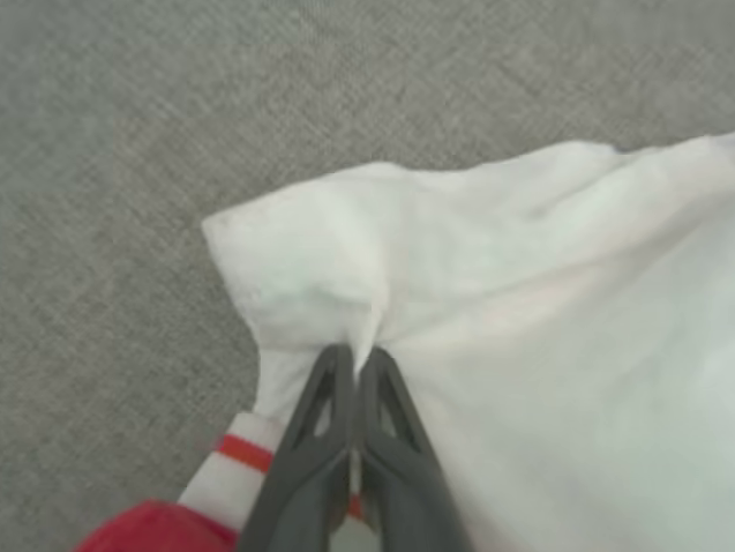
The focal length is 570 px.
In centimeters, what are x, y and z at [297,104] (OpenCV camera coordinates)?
(-1.4, -3.4, 11.4)

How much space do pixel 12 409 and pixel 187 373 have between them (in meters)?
0.032

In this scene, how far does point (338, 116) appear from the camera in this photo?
0.378 ft

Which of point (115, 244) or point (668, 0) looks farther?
point (668, 0)

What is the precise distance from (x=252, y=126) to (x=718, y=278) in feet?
0.313

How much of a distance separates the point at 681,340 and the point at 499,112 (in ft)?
0.189

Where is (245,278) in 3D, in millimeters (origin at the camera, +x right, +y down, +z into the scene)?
(-22, 1, 102)

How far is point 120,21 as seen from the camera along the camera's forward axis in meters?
0.111

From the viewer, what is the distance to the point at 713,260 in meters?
0.115

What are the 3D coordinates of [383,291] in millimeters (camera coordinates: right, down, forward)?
(3, 3, 104)

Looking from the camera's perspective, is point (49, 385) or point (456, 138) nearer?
point (49, 385)

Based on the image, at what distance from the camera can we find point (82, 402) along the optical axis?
0.325 feet

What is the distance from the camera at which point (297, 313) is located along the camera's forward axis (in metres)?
0.102

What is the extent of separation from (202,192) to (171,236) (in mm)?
10

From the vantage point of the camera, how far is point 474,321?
11.0cm

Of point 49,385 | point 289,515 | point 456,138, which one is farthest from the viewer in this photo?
point 456,138

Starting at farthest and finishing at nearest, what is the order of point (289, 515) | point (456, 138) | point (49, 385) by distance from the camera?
point (456, 138) → point (49, 385) → point (289, 515)

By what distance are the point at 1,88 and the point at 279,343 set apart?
0.072m

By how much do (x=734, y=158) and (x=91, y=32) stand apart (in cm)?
13.4

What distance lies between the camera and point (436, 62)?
121mm

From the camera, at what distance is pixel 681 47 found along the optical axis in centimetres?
13.4

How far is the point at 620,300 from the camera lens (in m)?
0.114

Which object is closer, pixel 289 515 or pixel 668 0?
pixel 289 515
